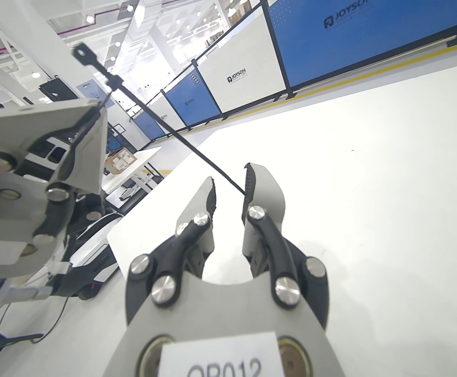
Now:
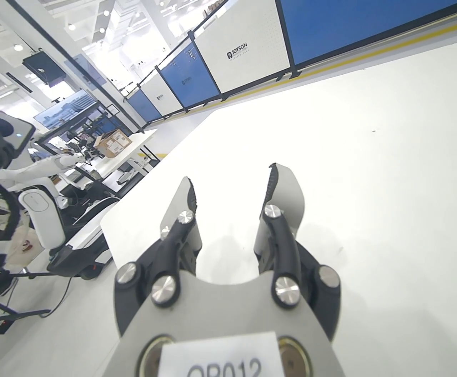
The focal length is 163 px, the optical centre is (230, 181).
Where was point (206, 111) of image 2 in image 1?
[208, 129]
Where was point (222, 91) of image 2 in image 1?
[222, 111]
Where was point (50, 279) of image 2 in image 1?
[46, 300]
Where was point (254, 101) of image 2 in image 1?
[252, 122]
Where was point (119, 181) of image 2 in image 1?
[121, 197]
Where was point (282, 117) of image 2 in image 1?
[277, 136]
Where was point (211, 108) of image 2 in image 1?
[212, 127]
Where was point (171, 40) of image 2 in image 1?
[176, 66]
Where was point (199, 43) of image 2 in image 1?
[202, 69]
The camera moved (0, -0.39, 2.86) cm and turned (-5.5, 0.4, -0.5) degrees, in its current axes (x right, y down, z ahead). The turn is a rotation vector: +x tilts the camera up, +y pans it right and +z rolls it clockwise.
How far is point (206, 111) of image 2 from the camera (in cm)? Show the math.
Same point in image 1: (208, 129)
Lens distortion: small
Without the rotation = (208, 129) rotated by (5.5, -0.4, 0.5) degrees = (207, 111)
Shift in x = 207 - 206 = 1 px, too small to triangulate
Depth by eye: about 276.4 cm
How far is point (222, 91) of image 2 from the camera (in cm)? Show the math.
Same point in image 1: (222, 111)
Lens distortion: small
Without the rotation = (222, 111) rotated by (5.5, -0.4, 0.5) degrees = (221, 92)
Shift in x = 221 - 222 = -1 px, too small to triangulate
Depth by eye: about 269.2 cm
